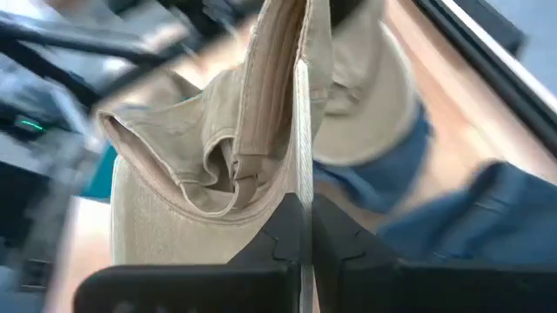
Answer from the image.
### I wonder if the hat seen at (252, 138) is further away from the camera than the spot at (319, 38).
Yes.

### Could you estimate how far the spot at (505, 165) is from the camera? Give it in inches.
The depth is 10.4 in.

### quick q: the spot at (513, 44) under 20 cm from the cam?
No.

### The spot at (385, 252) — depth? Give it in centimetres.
Maybe 6.2 cm.

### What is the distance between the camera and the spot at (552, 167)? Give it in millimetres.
271 mm, roughly.

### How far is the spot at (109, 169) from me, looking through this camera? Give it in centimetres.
Roughly 49.3 cm from the viewpoint.

